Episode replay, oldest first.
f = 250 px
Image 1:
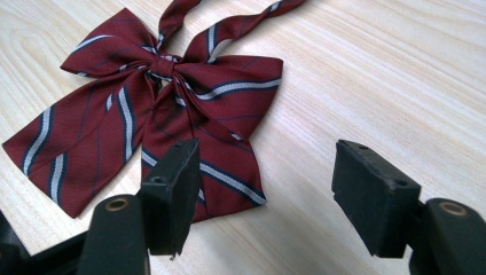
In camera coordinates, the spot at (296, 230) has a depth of 123 mm.
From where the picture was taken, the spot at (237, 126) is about 135 mm away.
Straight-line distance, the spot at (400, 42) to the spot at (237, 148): 122 mm.
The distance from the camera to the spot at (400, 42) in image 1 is 154 mm.
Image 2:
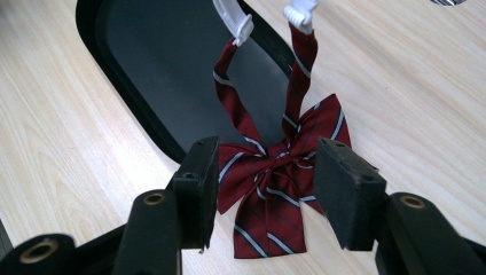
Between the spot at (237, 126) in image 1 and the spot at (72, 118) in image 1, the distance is 98 mm.
